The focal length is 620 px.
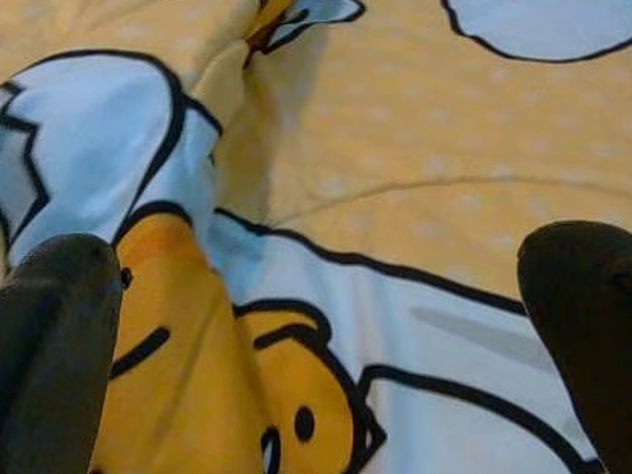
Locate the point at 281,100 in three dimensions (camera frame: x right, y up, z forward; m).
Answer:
(-0.019, 0.075, 0.340)

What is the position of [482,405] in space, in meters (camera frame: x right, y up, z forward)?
(0.057, -0.058, 0.221)

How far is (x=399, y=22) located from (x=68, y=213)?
10.27 inches

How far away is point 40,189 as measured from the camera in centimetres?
23.8

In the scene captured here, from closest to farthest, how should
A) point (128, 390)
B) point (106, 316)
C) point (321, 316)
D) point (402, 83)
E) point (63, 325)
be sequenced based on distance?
point (63, 325) → point (106, 316) → point (128, 390) → point (321, 316) → point (402, 83)

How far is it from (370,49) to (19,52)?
20.3cm

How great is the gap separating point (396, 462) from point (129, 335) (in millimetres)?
100

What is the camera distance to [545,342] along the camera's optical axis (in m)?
0.104

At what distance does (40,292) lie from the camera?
0.076 m

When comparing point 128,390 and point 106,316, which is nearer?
point 106,316

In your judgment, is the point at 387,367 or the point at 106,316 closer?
the point at 106,316

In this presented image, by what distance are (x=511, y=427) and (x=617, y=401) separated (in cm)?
14.1

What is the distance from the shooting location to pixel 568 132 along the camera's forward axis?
31.4 centimetres

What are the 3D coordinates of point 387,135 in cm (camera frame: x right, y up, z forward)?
(3.6, 5.1, 31.8)

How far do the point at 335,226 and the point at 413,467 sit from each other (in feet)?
0.346

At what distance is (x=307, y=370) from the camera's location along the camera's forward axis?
236mm

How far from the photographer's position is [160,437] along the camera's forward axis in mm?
205

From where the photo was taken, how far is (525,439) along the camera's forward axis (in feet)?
0.700

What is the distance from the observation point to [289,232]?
275mm

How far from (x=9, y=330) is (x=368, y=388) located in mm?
176

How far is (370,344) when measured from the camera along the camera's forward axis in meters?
0.238

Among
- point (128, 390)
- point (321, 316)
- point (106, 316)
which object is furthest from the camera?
point (321, 316)

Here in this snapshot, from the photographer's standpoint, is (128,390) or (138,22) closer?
(128,390)
